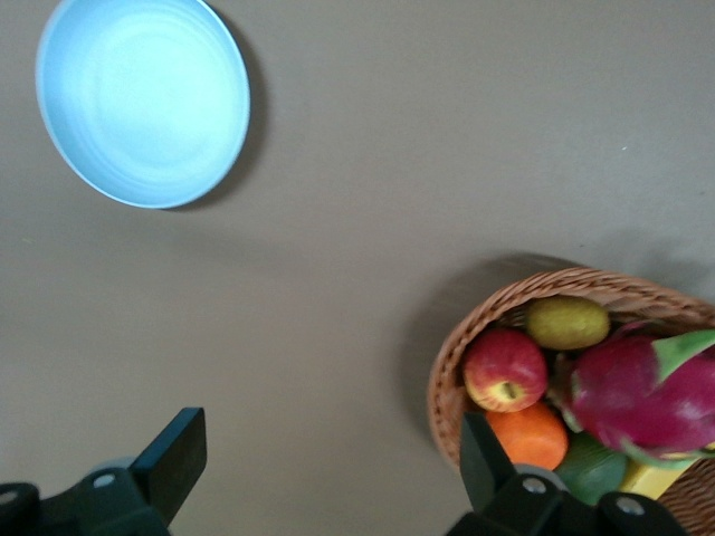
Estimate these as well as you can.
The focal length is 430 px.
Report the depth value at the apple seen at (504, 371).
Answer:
Approximately 36.1 cm.
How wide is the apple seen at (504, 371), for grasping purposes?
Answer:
Somewhere near 7.1 cm.
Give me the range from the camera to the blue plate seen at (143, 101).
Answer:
About 40.5 cm from the camera.
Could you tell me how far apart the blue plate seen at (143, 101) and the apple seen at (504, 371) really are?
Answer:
Around 40.9 cm, point to point.
